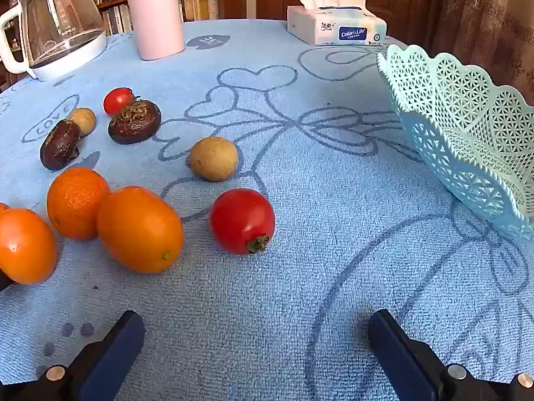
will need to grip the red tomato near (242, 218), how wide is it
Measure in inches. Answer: about 1.1in
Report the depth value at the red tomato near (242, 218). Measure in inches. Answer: about 4.5in
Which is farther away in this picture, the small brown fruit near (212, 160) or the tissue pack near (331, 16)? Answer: the tissue pack
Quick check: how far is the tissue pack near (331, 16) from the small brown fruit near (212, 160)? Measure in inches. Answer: about 12.2in
